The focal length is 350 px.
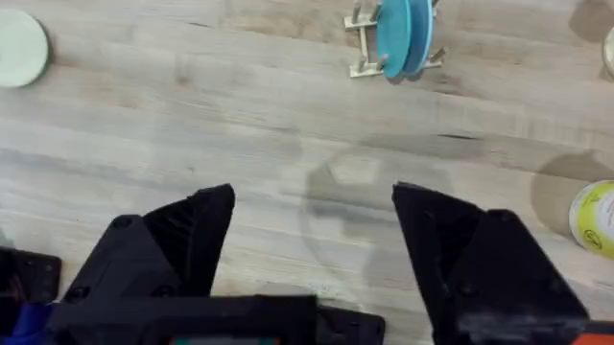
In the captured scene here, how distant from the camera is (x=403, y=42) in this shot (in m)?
0.405

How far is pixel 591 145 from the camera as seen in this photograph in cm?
49.2

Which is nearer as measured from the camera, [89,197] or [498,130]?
[498,130]

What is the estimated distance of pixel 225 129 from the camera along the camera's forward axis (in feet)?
1.695

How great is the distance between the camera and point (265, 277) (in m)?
0.523

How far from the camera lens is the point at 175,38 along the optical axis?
51.5cm

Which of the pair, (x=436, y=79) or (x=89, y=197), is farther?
(x=89, y=197)

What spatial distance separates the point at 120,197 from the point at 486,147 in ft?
1.782

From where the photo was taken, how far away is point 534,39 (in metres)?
0.490

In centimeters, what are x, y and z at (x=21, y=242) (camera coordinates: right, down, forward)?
(-44.6, 11.6, 53.9)

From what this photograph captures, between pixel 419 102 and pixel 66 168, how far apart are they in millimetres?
535

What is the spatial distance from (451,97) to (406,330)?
0.345 meters

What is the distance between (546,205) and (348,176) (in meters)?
0.283

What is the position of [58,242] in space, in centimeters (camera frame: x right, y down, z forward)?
(-38.8, 11.6, 53.6)

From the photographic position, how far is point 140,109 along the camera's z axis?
522 mm

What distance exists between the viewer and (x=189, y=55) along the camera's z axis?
0.515 metres

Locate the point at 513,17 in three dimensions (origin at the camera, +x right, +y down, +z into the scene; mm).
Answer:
(284, -210, 490)

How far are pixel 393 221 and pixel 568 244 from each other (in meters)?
0.249

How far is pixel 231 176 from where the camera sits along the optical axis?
51.9 centimetres

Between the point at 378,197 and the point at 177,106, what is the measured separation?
1.066ft
